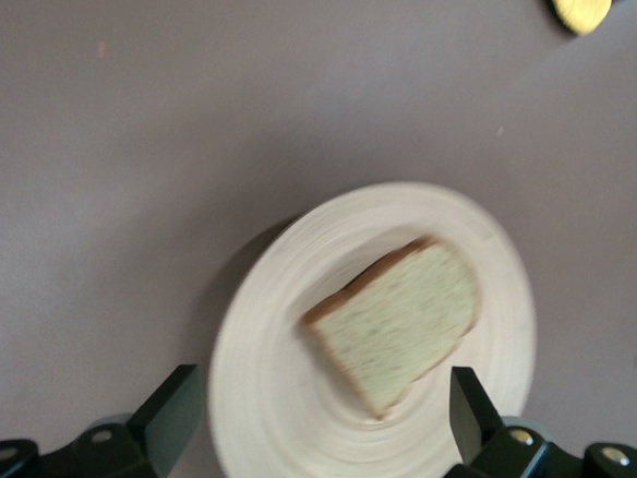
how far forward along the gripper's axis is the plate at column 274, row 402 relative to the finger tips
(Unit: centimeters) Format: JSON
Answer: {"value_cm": 16.0}
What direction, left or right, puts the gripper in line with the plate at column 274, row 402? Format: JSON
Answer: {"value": "left"}
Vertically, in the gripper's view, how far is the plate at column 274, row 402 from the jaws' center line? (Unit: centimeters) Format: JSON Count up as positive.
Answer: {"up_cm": -8.6}
